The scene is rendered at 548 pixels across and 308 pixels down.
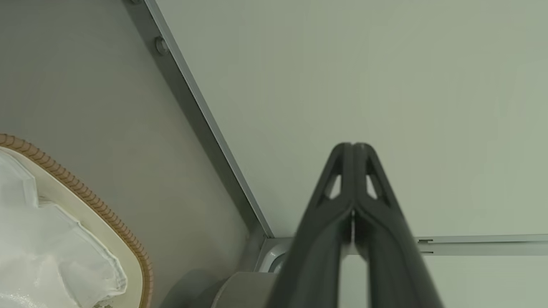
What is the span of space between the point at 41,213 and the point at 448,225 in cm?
72.8

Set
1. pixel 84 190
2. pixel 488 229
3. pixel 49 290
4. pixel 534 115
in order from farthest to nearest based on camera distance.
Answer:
pixel 488 229, pixel 534 115, pixel 49 290, pixel 84 190

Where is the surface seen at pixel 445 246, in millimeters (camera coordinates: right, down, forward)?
(414, 226, 797)

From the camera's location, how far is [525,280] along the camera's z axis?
0.79m

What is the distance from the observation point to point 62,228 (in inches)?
17.26

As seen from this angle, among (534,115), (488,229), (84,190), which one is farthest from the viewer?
(488,229)

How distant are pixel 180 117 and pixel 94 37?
0.23 meters

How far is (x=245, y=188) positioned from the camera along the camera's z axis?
33.74 inches

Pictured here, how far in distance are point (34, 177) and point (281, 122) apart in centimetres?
41.1

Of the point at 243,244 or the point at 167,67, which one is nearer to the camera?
the point at 167,67

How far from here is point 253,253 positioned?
1.01 meters

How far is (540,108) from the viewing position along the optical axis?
512 mm

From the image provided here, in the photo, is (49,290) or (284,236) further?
(284,236)

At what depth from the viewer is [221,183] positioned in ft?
2.94

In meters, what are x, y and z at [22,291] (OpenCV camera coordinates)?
(-0.275, 0.151, 0.440)

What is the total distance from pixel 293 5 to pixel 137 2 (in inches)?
12.60

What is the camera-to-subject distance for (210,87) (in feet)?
2.29

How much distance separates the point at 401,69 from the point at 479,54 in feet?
0.41

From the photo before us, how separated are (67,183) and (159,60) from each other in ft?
1.31

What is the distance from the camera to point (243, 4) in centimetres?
57.1

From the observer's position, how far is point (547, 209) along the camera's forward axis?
0.64 meters

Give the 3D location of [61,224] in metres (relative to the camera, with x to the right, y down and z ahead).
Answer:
(-0.231, 0.077, 0.434)

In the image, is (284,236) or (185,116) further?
(284,236)
